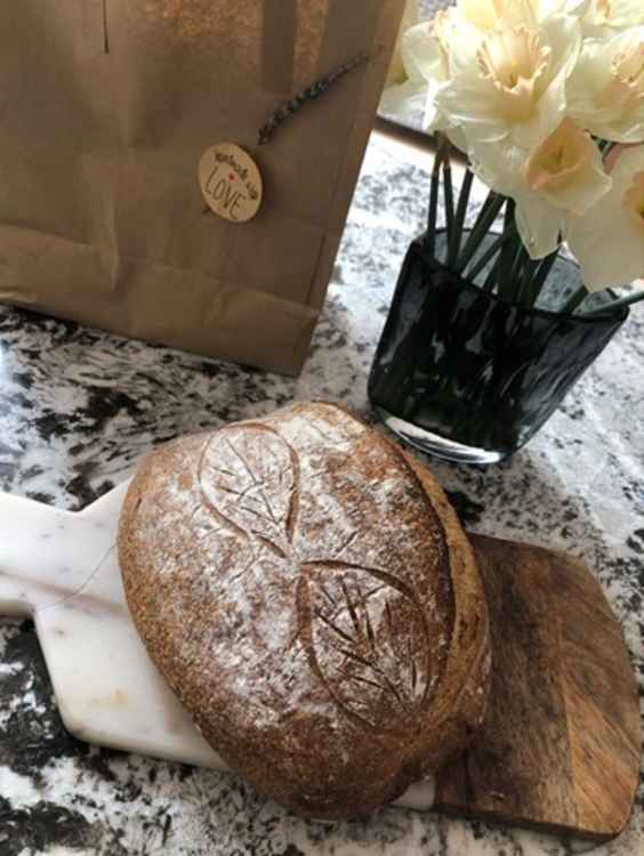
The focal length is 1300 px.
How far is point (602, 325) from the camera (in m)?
0.801
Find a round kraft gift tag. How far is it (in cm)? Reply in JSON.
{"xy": [231, 183], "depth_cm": 80.9}
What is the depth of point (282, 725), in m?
0.640
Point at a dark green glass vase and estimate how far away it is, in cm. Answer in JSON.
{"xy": [479, 358], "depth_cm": 82.2}
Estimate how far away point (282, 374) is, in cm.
92.0
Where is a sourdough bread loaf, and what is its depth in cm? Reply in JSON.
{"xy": [307, 606], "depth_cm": 65.8}
